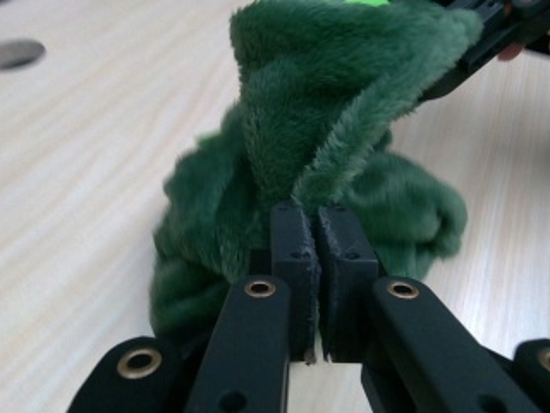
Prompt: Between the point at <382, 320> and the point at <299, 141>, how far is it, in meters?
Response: approximately 0.062 m

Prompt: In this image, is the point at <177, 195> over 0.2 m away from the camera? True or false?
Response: false

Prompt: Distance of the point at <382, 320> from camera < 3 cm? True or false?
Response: false

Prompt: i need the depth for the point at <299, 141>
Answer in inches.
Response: approximately 4.4 in

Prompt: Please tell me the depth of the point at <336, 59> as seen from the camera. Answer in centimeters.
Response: approximately 9.7 cm

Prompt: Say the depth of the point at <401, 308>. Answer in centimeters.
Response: approximately 6.6 cm

